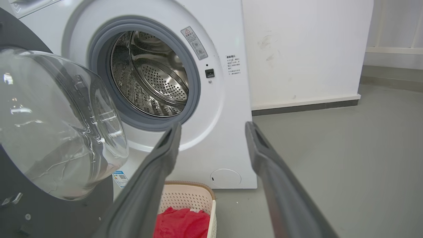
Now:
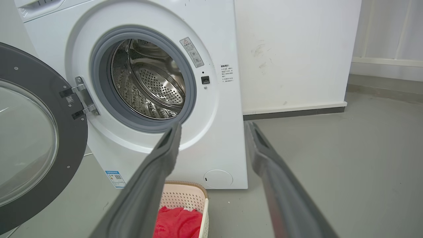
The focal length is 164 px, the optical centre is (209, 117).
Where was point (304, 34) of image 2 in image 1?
[314, 22]
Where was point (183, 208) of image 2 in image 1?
[190, 209]
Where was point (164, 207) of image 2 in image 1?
[170, 207]
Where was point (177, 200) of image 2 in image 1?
[183, 200]
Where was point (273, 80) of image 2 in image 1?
[281, 73]
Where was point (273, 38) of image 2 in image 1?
[281, 28]
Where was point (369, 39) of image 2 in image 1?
[383, 27]
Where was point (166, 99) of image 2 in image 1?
[169, 96]
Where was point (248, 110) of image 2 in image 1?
[256, 105]
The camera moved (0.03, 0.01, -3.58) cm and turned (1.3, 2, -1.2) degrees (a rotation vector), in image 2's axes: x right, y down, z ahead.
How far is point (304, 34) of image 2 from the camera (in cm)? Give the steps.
Match in image 1: (314, 22)
Lens distortion: small
With the camera's turn undone = (314, 22) rotated by (-1.3, -2, 1.2) degrees = (307, 31)
Parallax in x = 307 - 304 = 3 px, too small to triangulate
Depth ~ 88.4 cm
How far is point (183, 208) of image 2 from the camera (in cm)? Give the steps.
Match in image 1: (190, 209)
Lens distortion: small
With the camera's turn undone = (190, 209) rotated by (-1.3, -2, 1.2) degrees = (182, 214)
Parallax in y = 214 - 208 = 6 px, too small to triangulate
Depth ~ 59.9 cm
